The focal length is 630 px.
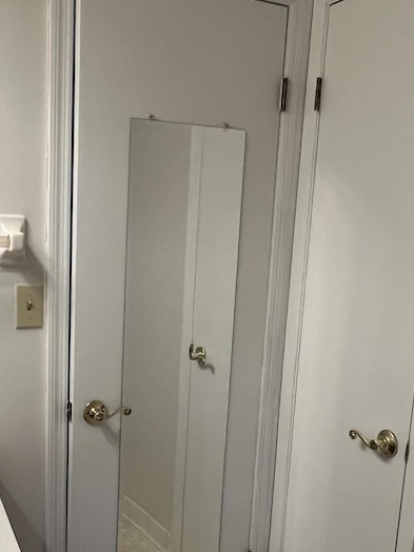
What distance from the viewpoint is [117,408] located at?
64.4 inches

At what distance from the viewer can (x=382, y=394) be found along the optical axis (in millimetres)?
1550

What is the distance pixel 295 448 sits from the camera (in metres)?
1.85

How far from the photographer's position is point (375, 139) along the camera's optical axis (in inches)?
62.4

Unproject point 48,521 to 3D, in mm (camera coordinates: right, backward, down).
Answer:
(-413, -1595, 643)

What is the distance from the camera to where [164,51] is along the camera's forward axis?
1588 mm

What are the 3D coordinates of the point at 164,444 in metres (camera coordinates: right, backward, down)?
(-0.12, -1.75, 0.47)

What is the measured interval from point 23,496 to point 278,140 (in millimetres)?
1168

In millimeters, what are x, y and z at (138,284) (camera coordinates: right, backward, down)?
(-178, -1634, 24)

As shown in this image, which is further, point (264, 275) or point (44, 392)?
point (264, 275)

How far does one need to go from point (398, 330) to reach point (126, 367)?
2.24 ft

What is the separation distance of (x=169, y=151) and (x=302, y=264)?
500mm

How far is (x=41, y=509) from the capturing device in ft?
5.21

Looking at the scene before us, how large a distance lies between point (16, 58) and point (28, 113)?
4.7 inches

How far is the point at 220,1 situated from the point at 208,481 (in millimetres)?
1309

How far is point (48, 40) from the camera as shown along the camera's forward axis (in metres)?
1.46

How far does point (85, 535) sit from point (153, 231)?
2.73 ft

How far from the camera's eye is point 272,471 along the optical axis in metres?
1.92

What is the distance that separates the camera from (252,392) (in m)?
1.87
